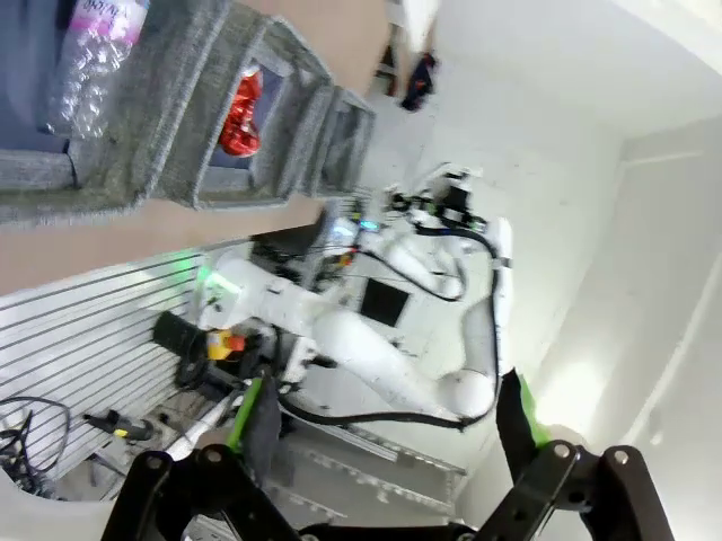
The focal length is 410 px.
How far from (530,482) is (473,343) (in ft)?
2.78

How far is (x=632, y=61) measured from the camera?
1.90 m

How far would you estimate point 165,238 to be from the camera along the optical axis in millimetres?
482

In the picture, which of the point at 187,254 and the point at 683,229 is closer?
the point at 187,254

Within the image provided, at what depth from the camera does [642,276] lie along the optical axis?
239.1 cm

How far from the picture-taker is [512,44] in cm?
259.8

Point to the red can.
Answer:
(239, 104)

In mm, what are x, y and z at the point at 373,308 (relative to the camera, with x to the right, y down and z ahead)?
(58, 242, 3132)

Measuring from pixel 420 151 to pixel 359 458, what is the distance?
302.2 cm

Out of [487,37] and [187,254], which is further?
[487,37]

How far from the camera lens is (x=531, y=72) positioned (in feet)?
9.57

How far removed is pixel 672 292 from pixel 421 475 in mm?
2968

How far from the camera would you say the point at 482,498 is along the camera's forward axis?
3379 mm

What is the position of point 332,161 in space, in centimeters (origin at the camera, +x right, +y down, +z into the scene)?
(-8.3, -27.9, 96.0)

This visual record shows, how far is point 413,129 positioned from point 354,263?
1.48 meters

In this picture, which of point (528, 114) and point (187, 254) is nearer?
point (187, 254)

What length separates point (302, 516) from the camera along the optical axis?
281.6cm

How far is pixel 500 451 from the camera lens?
140.48 inches
